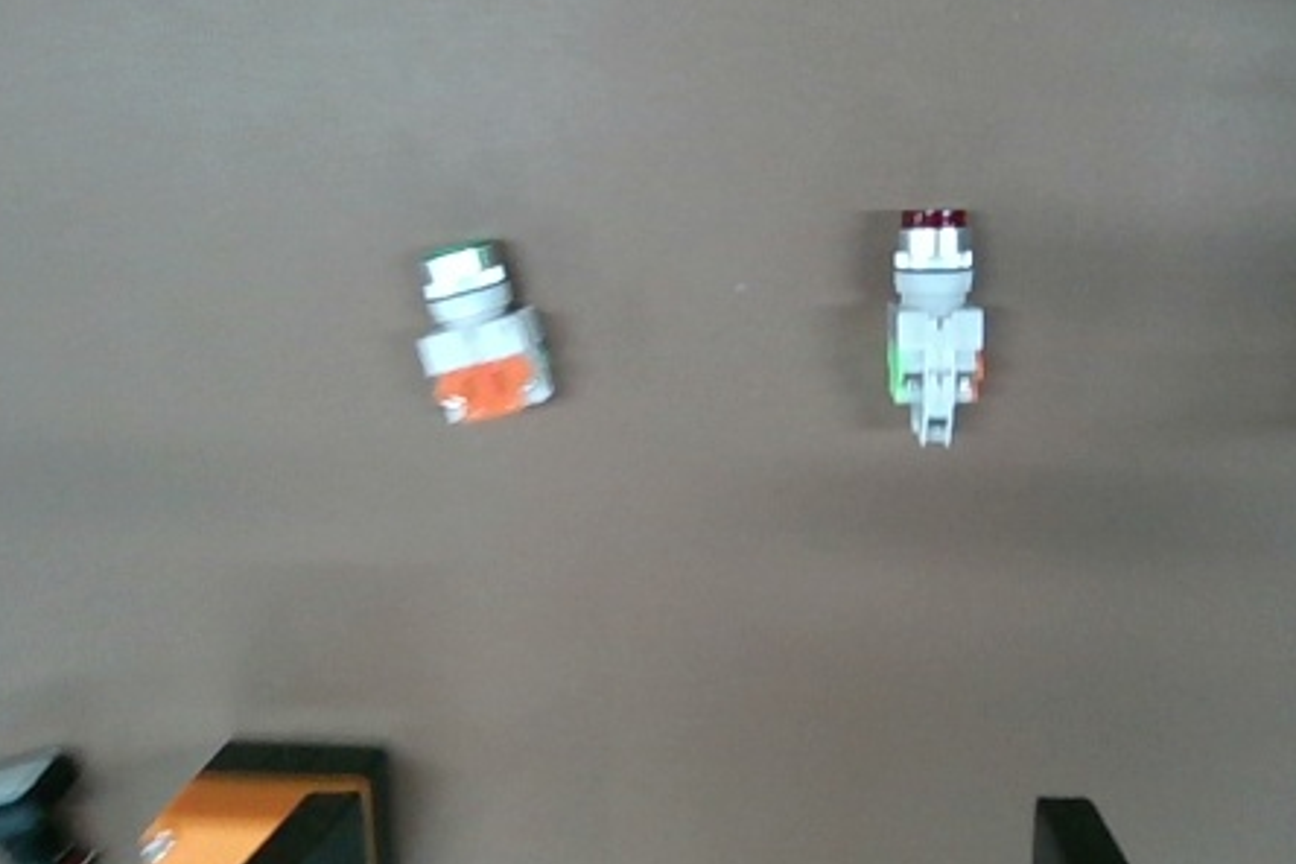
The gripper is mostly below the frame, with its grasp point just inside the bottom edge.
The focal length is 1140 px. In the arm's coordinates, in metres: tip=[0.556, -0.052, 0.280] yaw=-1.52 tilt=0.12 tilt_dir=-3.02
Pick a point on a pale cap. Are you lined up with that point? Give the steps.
Pale cap: pixel (1, 804)
Spot straight below the gripper: (738, 439)
Gap right in the picture ~ -0.301 m
Gap up in the picture ~ -0.140 m
Picture right, in the arm's axes = (cos(yaw), sin(yaw)) = (cos(-1.52), sin(-1.52)) = (0.051, -0.999)
Picture up, in the arm's axes = (-sin(yaw), cos(yaw)) = (0.999, 0.051)
Move = gap right * picture right + gap up * picture up = -0.301 * (0.051, -0.999) + (-0.140) * (0.999, 0.051) = (-0.155, 0.294) m
Goal = tip + move = (0.556, -0.052) + (-0.155, 0.294) = (0.401, 0.242) m
Distance to move = sqrt((-0.155)**2 + 0.294**2) = 0.332 m
Lined up (within 0.02 m)? 0.332 >= 0.02, so no
